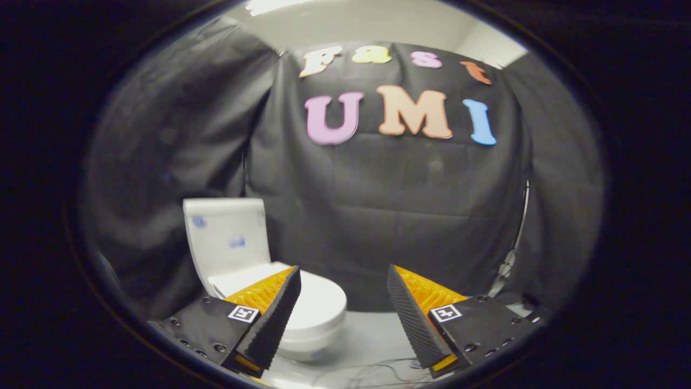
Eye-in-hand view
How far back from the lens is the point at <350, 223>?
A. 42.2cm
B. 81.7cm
B

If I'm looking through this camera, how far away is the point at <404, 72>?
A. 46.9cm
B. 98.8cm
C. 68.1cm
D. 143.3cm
C

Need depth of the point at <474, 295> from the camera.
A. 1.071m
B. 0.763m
B

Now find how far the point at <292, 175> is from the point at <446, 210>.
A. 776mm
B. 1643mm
A

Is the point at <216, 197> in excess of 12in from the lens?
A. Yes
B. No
A

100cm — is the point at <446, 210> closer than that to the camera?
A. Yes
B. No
A

